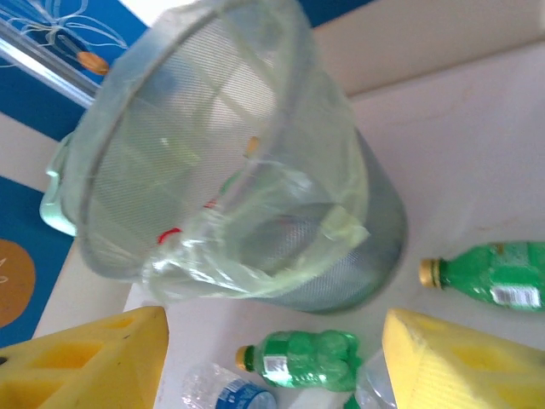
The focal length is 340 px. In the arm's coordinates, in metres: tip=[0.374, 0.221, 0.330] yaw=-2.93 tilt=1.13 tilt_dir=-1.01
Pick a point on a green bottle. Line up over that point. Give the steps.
Green bottle: at (502, 274)
Where the gripper would land: (471, 384)
Offset right in the image ≈ 0.054 m
Offset up in the image ≈ 0.077 m
Image right, in the arm's axes = (cos(yaw), sin(yaw)) = (cos(-2.93), sin(-2.93)) = (-0.978, -0.210)
Image up, in the arm's axes = (-sin(yaw), cos(yaw)) = (0.210, -0.978)
Move = offset right * image right + offset up * image up = 0.054 * (-0.978, -0.210) + 0.077 * (0.210, -0.978) = (-0.037, -0.087) m
New position = tip + move = (0.374, 0.221) + (-0.037, -0.087) = (0.337, 0.134) m
Length of the move = sqrt((-0.037)^2 + (-0.087)^2) = 0.095 m
Lined up before the move (within 0.02 m)? 0.095 >= 0.02, so no
